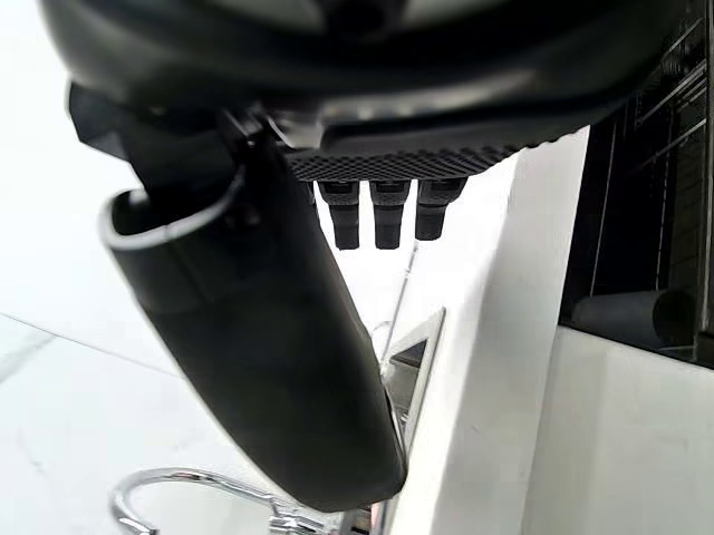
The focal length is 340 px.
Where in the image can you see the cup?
[626, 317]

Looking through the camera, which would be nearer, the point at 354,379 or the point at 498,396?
the point at 354,379

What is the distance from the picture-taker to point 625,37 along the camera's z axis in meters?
0.043

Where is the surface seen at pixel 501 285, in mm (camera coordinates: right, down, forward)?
(70, 6, 168)

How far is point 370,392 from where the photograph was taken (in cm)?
7.6

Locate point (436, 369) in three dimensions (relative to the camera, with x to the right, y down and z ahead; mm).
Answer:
(43, 55, 192)

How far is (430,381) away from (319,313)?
15.3 cm

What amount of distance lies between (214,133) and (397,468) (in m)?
0.089

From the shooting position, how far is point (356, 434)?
7.6 centimetres

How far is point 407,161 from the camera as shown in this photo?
76 millimetres

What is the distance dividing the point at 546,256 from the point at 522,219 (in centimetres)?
2.3

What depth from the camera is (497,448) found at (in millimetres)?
152

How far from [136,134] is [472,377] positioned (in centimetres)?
15.4

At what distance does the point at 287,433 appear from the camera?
7.1 centimetres

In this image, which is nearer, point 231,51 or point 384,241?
point 231,51

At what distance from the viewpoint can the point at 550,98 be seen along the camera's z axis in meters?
0.049

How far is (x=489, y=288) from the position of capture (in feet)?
0.548

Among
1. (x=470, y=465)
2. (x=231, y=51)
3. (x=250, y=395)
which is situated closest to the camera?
(x=231, y=51)
